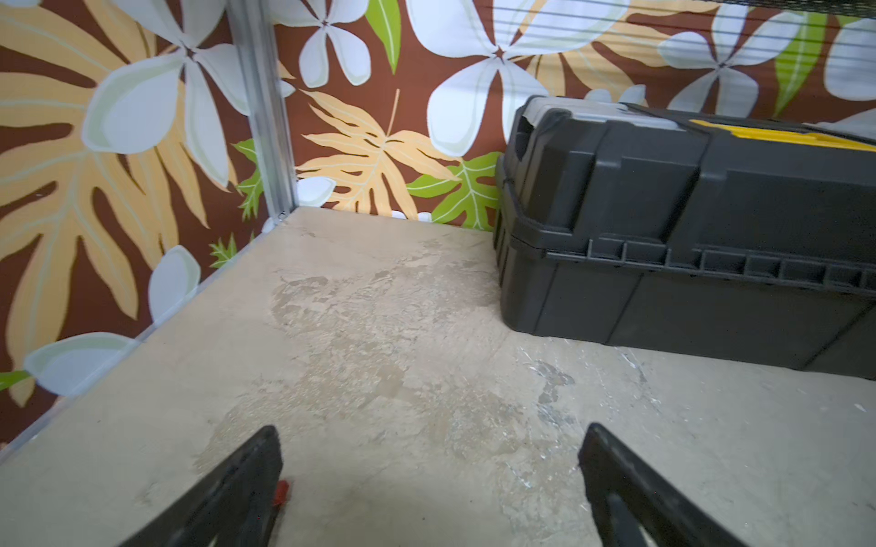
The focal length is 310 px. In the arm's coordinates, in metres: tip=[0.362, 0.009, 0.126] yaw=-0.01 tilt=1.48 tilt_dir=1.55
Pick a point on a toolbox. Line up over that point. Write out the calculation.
Toolbox: pixel (685, 234)
Where the gripper would land: below the picture
Gap right in the picture ~ 0.182 m
Gap up in the picture ~ 0.146 m
Picture right, in the arm's axes = (cos(yaw), sin(yaw)) = (cos(-0.01), sin(-0.01)) = (1.000, -0.010)
Picture up, in the arm's axes = (-sin(yaw), cos(yaw)) = (0.010, 1.000)
Move = gap right * picture right + gap up * picture up = 0.182 * (1.000, -0.010) + 0.146 * (0.010, 1.000) = (0.183, 0.144) m
Goal = tip + move = (0.362, 0.009) + (0.183, 0.144) = (0.545, 0.153) m
Length of the move = sqrt(0.183**2 + 0.144**2) = 0.233 m
Lined up to begin with (within 0.02 m)? 0.233 >= 0.02, so no
